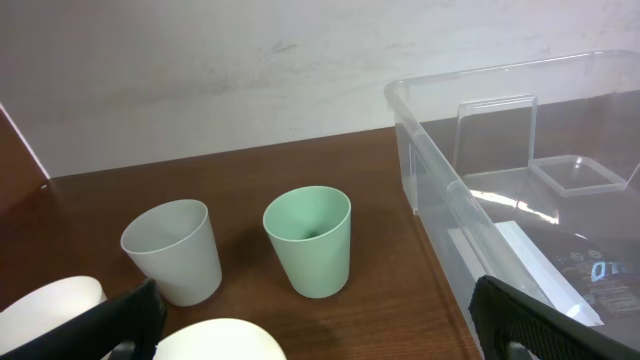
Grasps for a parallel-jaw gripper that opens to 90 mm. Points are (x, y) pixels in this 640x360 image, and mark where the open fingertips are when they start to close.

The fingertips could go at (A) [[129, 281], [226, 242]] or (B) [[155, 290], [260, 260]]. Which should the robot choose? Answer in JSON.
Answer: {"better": "A", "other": "slips"}

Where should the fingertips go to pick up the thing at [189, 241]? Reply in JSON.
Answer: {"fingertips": [[128, 272], [221, 226]]}

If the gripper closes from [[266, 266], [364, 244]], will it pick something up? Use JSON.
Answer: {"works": true}

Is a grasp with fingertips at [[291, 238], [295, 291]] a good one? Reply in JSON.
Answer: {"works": true}

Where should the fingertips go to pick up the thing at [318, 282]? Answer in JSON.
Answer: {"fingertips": [[266, 266], [364, 246]]}

